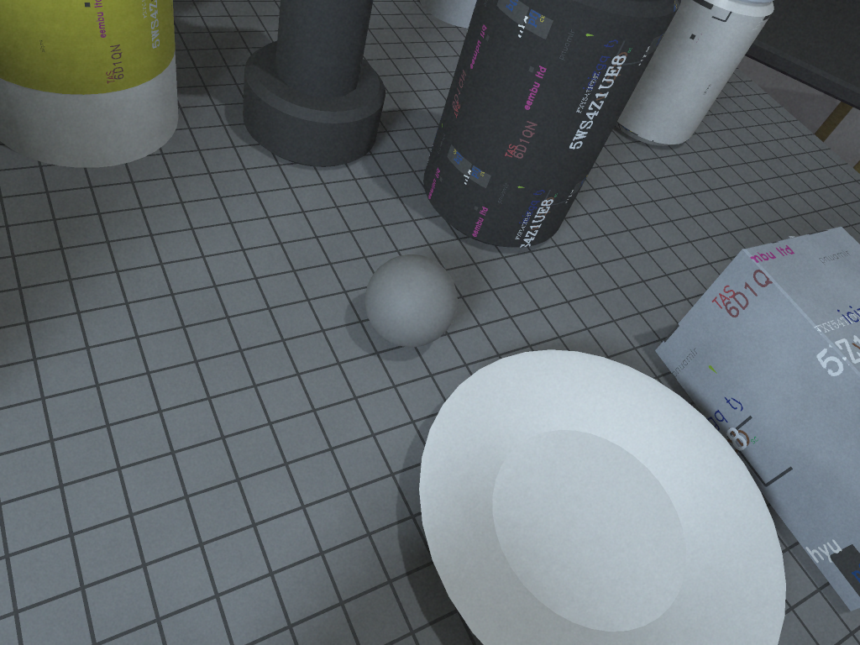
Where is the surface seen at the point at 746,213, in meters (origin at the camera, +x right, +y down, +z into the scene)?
(0.205, -0.071, 0.431)

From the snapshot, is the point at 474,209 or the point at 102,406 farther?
the point at 474,209

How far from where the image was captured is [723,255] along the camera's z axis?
39.7 centimetres

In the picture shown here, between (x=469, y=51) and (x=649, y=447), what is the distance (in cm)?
19.0

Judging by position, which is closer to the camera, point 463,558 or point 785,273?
point 463,558

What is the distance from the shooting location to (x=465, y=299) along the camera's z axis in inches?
12.70

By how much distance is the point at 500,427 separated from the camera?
27.0 cm

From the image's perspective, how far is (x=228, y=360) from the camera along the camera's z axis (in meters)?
0.269

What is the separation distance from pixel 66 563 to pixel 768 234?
41.4 cm

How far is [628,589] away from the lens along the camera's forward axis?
0.807 ft

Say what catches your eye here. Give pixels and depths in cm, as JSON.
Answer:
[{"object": "ball", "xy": [411, 301], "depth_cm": 26.6}]

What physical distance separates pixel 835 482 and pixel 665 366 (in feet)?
0.292

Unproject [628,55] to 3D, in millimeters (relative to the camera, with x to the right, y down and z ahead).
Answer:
(80, -107, 267)

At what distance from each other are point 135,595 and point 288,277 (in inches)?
5.71

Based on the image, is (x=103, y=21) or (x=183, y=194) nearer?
(x=103, y=21)

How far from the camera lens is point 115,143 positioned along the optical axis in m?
0.311

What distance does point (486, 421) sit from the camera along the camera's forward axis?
0.267 meters

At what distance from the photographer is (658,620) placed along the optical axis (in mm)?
241
